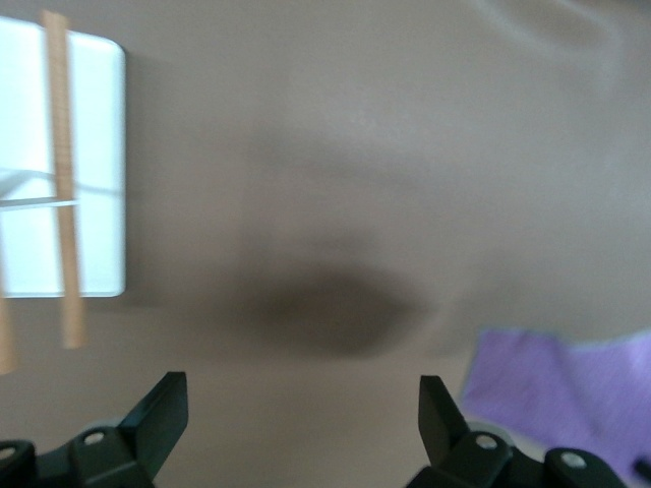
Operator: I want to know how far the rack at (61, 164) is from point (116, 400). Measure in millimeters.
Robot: About 300 mm, straight-line.
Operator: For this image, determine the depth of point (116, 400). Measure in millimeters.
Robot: Point (116, 400) sits about 448 mm away.
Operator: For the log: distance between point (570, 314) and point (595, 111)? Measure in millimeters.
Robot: They're about 336 mm apart.
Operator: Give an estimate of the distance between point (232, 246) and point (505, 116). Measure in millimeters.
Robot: Just about 377 mm.
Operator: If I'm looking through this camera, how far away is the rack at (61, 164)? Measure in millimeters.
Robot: Looks like 268 mm.
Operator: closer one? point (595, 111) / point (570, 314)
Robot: Point (595, 111) is nearer the lens.
